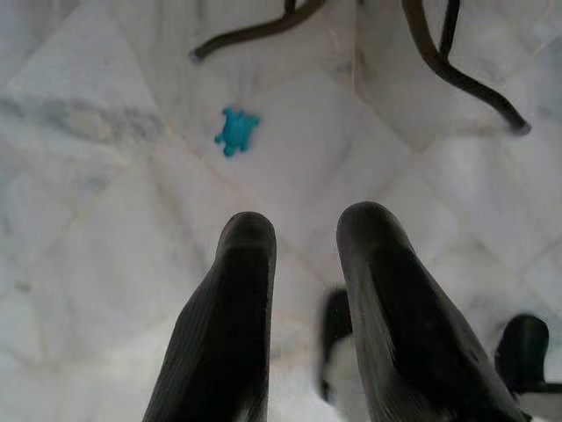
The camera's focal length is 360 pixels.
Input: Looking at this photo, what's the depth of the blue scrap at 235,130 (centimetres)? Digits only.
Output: 68
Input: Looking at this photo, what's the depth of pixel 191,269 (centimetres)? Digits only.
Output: 69
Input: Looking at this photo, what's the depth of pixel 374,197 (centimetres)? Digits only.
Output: 67
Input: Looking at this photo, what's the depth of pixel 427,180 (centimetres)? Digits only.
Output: 67
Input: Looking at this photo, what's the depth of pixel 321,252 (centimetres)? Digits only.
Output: 67
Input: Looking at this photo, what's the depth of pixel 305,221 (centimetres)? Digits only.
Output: 68
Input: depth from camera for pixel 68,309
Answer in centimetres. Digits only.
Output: 71
